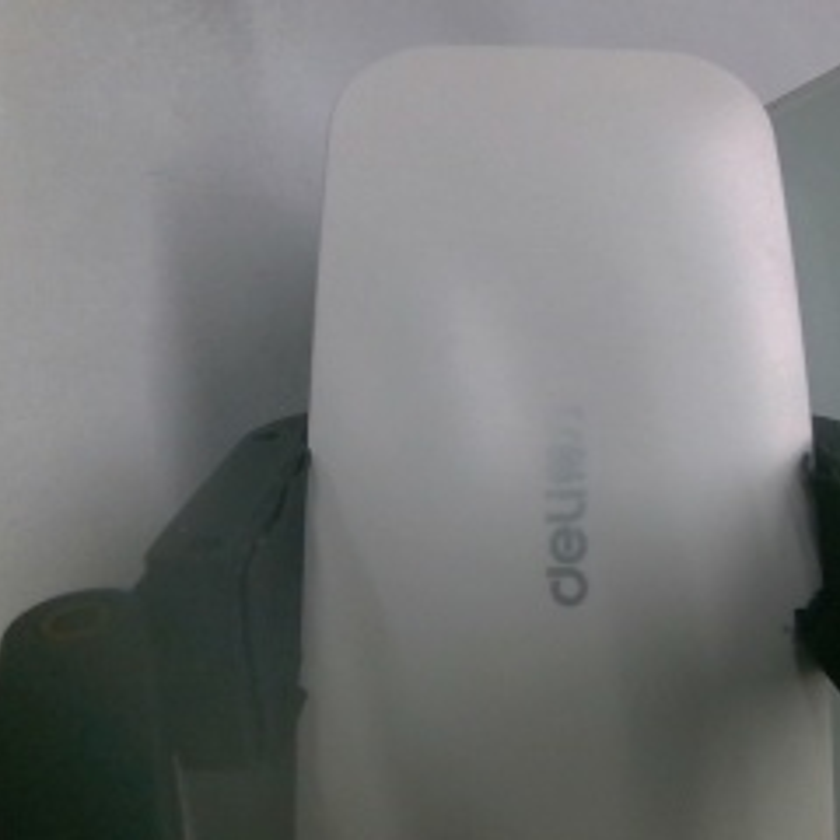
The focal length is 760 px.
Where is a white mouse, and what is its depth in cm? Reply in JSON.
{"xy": [565, 691], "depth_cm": 7.2}
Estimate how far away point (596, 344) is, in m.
0.082
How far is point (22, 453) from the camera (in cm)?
10.2
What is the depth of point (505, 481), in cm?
7.7
